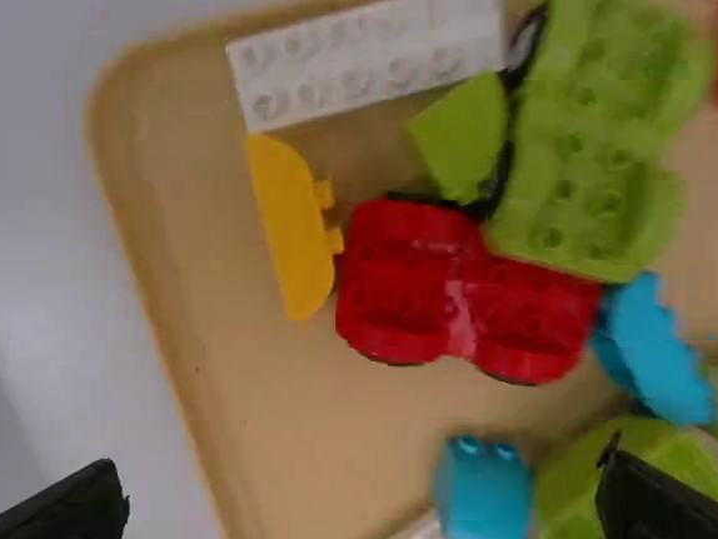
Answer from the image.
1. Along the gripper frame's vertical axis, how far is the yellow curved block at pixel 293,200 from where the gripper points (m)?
up 0.032
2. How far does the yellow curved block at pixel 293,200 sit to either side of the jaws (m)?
left 0.023
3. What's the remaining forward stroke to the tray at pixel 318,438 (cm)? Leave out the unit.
9.7
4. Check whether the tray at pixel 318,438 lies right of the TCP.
No.
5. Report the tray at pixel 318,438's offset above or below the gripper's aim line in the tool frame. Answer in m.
down 0.075
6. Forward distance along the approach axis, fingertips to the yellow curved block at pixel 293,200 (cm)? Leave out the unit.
9.4
